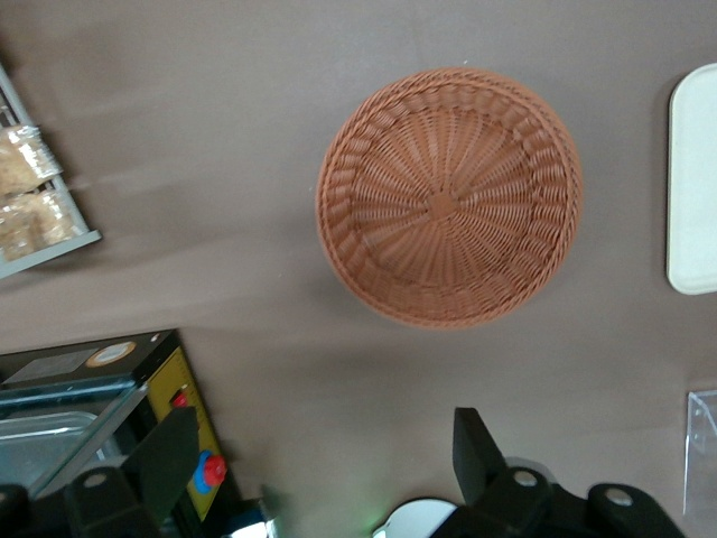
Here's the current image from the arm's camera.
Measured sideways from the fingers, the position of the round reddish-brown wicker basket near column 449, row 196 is 11.9 cm to the right.
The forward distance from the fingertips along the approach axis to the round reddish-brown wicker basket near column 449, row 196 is 37.4 cm.
